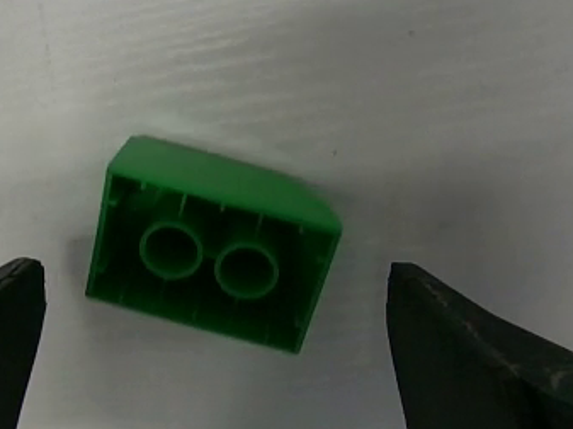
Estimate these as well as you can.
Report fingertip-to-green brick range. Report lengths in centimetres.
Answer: 1.4 centimeters
